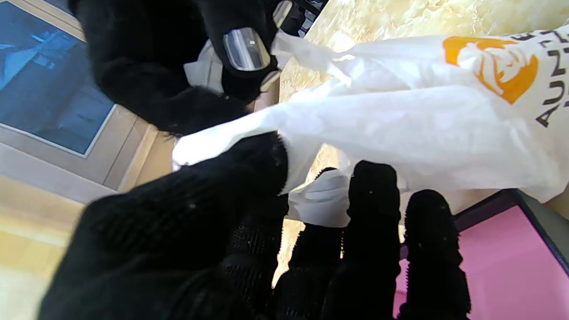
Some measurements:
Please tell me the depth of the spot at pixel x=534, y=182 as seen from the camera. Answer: Around 12.5 centimeters.
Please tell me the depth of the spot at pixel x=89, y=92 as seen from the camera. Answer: Around 40.6 centimeters.
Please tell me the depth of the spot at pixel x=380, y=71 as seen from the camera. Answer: Around 11.7 centimeters.
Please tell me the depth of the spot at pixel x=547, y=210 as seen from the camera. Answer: Around 14.2 centimeters.
